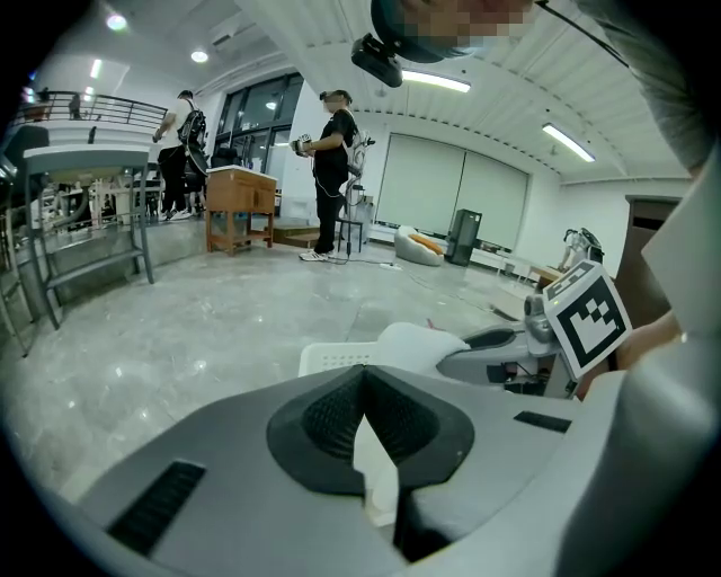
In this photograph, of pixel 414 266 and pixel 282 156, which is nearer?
pixel 414 266

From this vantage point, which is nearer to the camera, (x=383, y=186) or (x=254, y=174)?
(x=254, y=174)

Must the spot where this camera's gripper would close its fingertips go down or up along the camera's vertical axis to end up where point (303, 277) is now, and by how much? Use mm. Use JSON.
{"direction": "up", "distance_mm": 85}

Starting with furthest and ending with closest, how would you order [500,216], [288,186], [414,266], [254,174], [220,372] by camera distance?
[288,186] → [500,216] → [414,266] → [254,174] → [220,372]

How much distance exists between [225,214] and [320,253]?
3.347 feet

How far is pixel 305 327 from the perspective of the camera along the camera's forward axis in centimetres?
61.8

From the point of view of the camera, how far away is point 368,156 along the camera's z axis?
3.318m

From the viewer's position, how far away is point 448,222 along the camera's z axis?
3.545 metres

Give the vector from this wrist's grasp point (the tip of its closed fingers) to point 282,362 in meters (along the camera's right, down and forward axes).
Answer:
(-0.241, 0.179, 0.335)

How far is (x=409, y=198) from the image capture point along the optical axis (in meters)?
3.585

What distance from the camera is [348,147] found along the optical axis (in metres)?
1.293

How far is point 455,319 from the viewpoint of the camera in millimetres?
936

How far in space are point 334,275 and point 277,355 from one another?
77.1 centimetres

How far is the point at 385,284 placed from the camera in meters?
1.233

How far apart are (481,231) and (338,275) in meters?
3.856

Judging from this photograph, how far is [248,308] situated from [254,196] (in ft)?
3.920

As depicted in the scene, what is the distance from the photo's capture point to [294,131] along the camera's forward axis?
11.839 feet

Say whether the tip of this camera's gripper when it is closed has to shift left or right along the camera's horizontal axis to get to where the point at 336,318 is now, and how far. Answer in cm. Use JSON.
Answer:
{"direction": "left", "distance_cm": 11.8}

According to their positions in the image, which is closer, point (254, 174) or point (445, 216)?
point (254, 174)

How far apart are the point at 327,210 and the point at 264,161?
4735mm

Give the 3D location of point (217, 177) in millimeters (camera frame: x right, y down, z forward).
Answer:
(-1304, -956, 1117)

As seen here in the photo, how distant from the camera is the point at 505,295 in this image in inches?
43.69

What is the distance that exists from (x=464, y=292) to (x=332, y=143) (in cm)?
178.4

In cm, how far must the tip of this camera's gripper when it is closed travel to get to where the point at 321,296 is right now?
78.1

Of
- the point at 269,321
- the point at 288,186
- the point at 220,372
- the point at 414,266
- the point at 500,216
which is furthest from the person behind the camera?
the point at 288,186

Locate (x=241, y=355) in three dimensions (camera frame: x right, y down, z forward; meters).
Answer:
(-0.356, 0.216, 0.420)

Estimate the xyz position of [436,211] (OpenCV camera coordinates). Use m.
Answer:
(1.694, -1.631, 3.533)
